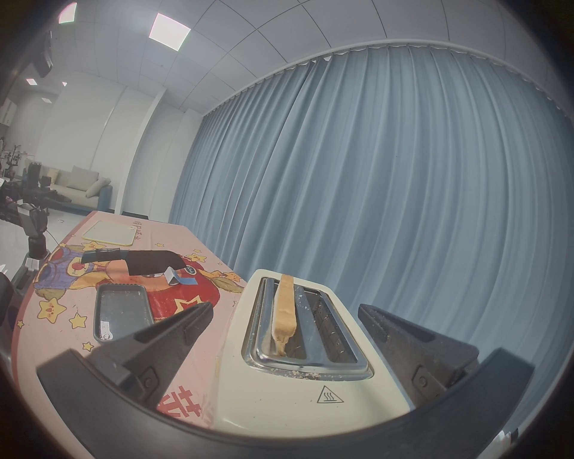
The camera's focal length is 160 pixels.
1. Seen from the camera, which is farther off, the surface at (x=189, y=262) or the surface at (x=209, y=105)?
(A) the surface at (x=189, y=262)
(B) the surface at (x=209, y=105)
(B)
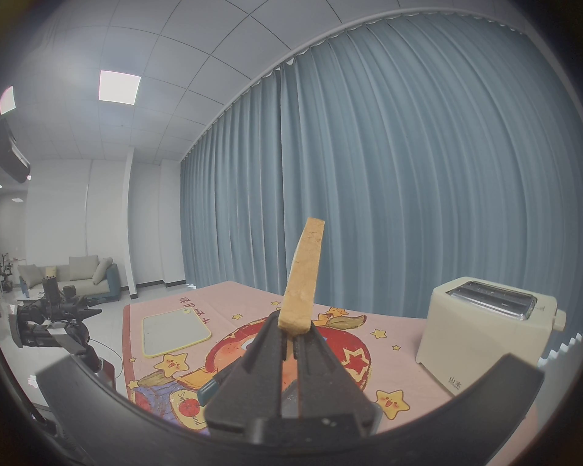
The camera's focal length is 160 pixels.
2. Seen from the camera, which is farther off, the surface at (x=160, y=136) or the surface at (x=248, y=182)?
(A) the surface at (x=248, y=182)
(B) the surface at (x=160, y=136)
(B)
